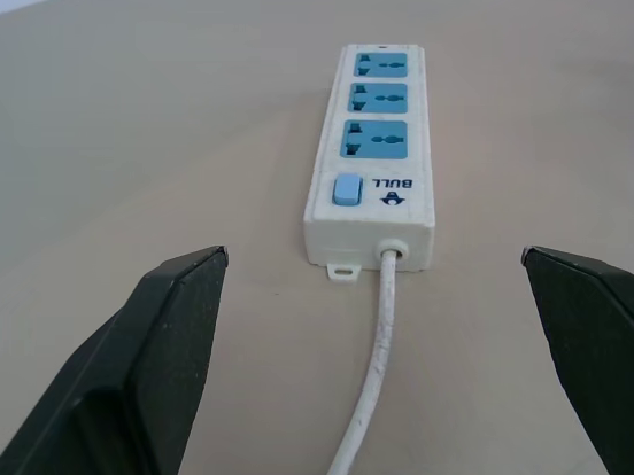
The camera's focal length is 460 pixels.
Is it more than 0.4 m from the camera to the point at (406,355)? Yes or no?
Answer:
No.
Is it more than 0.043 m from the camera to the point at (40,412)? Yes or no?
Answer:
Yes.
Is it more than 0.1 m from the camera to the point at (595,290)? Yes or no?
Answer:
No.
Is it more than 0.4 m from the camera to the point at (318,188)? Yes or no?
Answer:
No.
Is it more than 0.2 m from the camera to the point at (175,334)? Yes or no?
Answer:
No.
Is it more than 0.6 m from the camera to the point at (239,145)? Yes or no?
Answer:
No.
